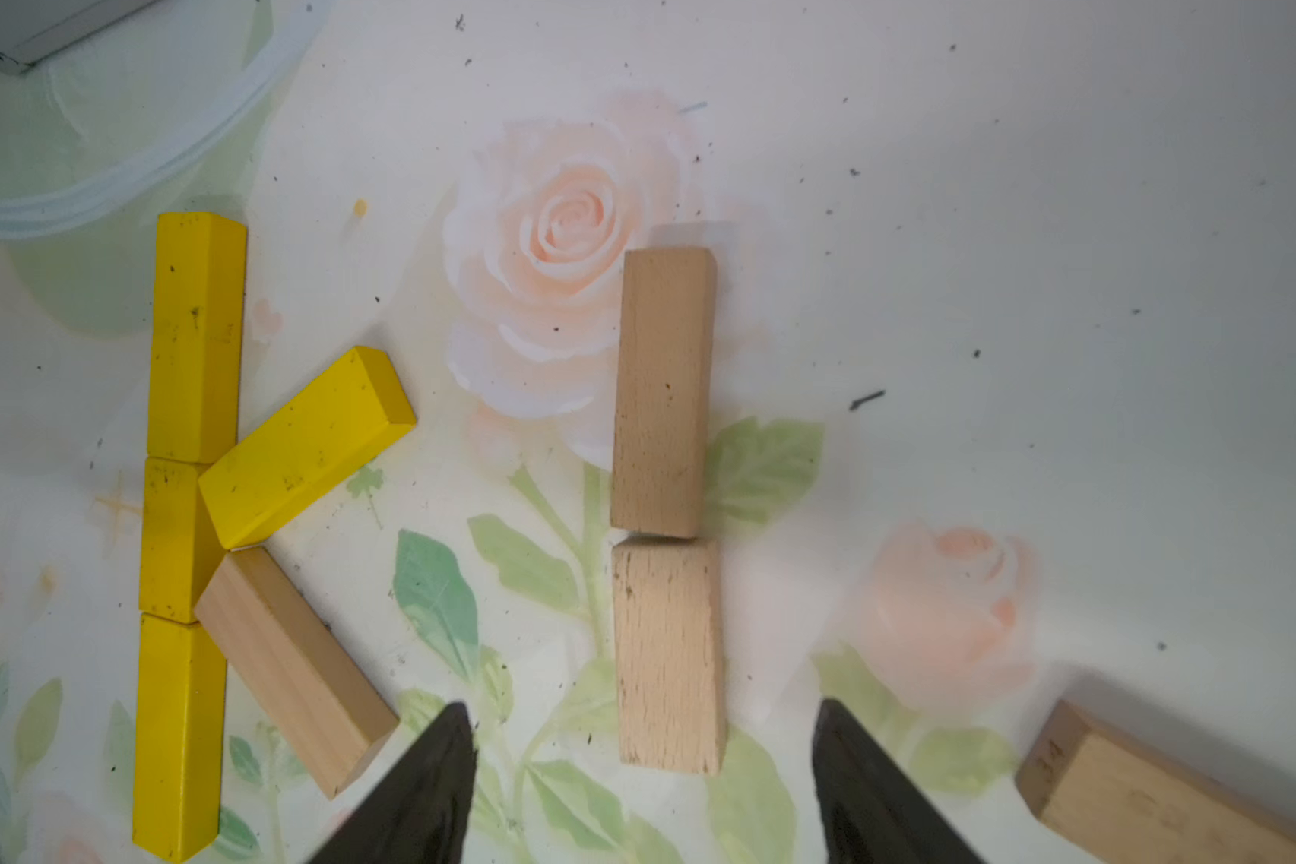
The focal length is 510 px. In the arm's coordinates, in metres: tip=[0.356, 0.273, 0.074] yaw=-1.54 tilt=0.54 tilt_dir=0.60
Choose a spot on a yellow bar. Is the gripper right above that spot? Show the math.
Yellow bar: pixel (201, 242)
Spot straight below the gripper: (699, 617)
Error right in the picture: about -0.190 m
Error up in the picture: about 0.114 m
Picture right, in the arm's axes = (cos(yaw), sin(yaw)) = (cos(-1.54), sin(-1.54)) = (0.031, -1.000)
Picture up, in the arm's axes = (-sin(yaw), cos(yaw)) = (1.000, 0.031)
Move = error right * picture right + error up * picture up = -0.190 * (0.031, -1.000) + 0.114 * (1.000, 0.031) = (0.108, 0.194) m
Goal = tip + move = (0.356, 0.273) + (0.108, 0.194) = (0.464, 0.467) m
Length of the move = sqrt(0.108^2 + 0.194^2) = 0.222 m
Lined up (within 0.02 m)? 0.222 >= 0.02, so no
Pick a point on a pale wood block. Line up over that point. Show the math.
Pale wood block: pixel (667, 574)
Spot straight below the gripper: (699, 617)
Error right in the picture: about -0.010 m
Error up in the picture: about 0.011 m
Picture right, in the arm's axes = (cos(yaw), sin(yaw)) = (cos(-1.54), sin(-1.54)) = (0.031, -1.000)
Picture up, in the arm's axes = (-sin(yaw), cos(yaw)) = (1.000, 0.031)
Move = error right * picture right + error up * picture up = -0.010 * (0.031, -1.000) + 0.011 * (1.000, 0.031) = (0.011, 0.010) m
Goal = tip + move = (0.356, 0.273) + (0.011, 0.010) = (0.367, 0.283) m
Length of the move = sqrt(0.011^2 + 0.010^2) = 0.015 m
Already lined up (within 0.02 m)? 0.015 < 0.02, so yes
